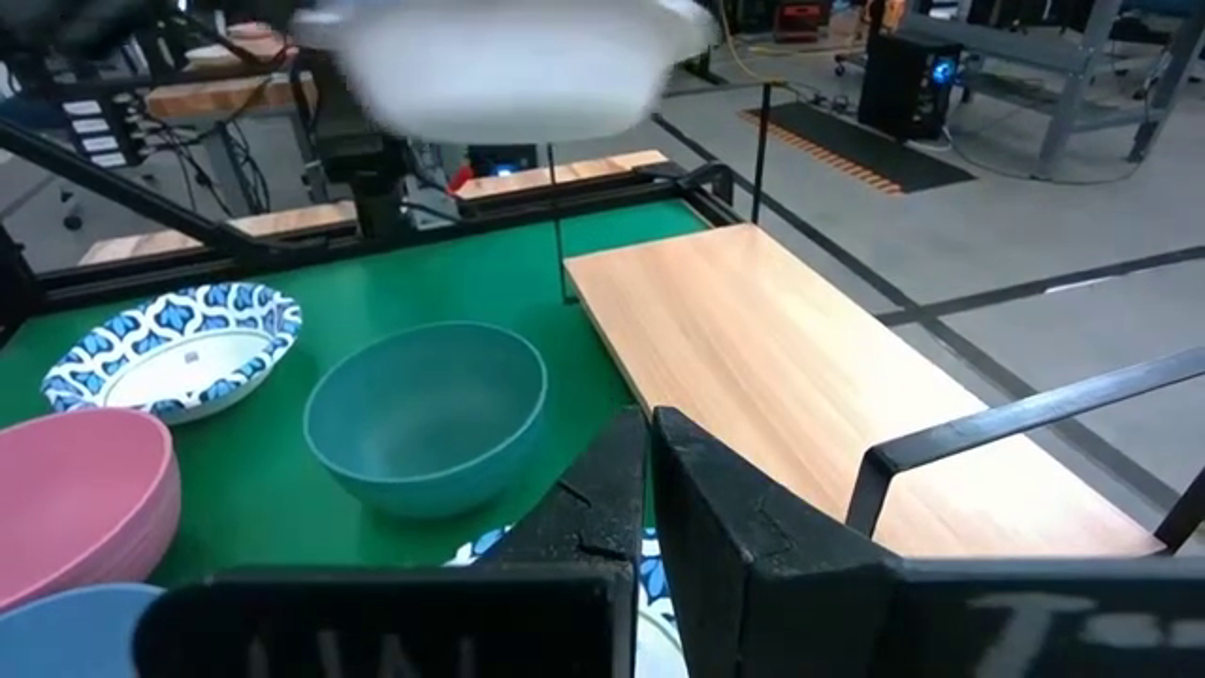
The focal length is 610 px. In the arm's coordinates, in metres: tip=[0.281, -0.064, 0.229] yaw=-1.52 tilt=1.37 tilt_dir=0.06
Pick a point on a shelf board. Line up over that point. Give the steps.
Shelf board: pixel (791, 377)
Where the gripper would land: below the image
Gap right in the image ≈ 0.109 m
Gap up in the image ≈ 0.249 m
Image right, in the arm's axes = (cos(yaw), sin(yaw)) = (cos(-1.52), sin(-1.52)) = (0.051, -0.999)
Image up, in the arm's axes = (-sin(yaw), cos(yaw)) = (0.999, 0.051)
Move = gap right × image right + gap up × image up = 0.109 × (0.051, -0.999) + 0.249 × (0.999, 0.051) = (0.254, -0.096) m
Goal = tip + move = (0.281, -0.064) + (0.254, -0.096) = (0.535, -0.160) m
Distance to move = √(0.254² + (-0.096)²) = 0.272 m
Lined up before the move (within 0.02 m)? 0.272 ≥ 0.02, so no
